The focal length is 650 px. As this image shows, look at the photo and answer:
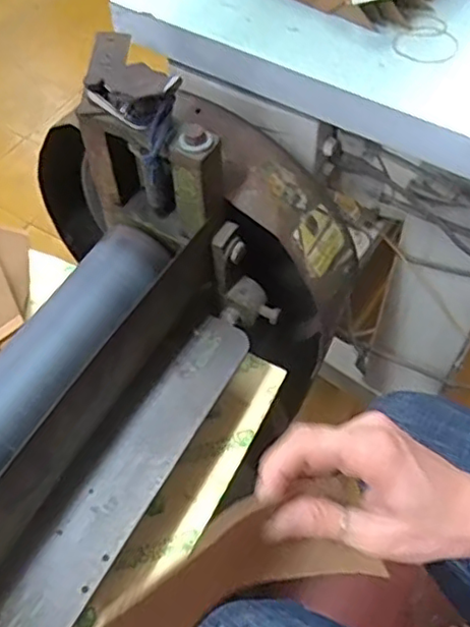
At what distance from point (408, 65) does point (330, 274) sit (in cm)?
18.4

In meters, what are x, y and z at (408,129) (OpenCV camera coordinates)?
(0.128, -0.135, 0.465)

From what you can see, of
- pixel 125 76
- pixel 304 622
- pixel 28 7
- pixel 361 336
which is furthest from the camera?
pixel 28 7

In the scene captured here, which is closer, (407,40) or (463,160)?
(463,160)

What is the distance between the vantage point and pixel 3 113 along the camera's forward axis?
1540 millimetres

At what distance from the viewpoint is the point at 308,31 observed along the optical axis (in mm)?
524

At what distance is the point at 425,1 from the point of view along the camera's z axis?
523 millimetres

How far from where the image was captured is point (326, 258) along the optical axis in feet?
1.832

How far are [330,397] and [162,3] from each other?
0.719 meters

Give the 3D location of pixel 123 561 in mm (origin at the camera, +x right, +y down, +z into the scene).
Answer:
(-91, 202, 549)

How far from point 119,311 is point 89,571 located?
7.25 inches

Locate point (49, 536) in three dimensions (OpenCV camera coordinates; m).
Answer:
(-0.134, 0.160, 0.483)

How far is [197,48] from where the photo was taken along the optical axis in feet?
1.741

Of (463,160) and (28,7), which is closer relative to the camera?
(463,160)

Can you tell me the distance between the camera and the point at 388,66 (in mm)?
494

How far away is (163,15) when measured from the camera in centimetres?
53.4

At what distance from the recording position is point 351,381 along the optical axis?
3.495 feet

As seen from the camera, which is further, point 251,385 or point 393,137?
point 251,385

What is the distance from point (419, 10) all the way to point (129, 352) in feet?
1.210

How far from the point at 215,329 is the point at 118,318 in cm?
9.6

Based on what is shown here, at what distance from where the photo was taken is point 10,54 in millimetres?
1658

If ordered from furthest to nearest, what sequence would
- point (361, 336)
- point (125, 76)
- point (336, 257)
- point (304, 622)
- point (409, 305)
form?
1. point (361, 336)
2. point (409, 305)
3. point (336, 257)
4. point (304, 622)
5. point (125, 76)

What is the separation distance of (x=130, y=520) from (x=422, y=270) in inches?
17.41
